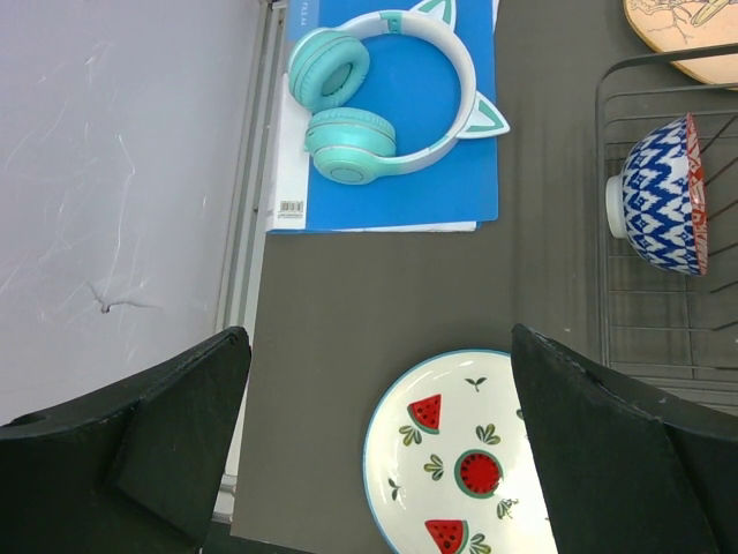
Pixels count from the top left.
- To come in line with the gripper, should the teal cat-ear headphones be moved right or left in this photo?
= right
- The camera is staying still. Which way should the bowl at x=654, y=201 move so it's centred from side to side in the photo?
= left
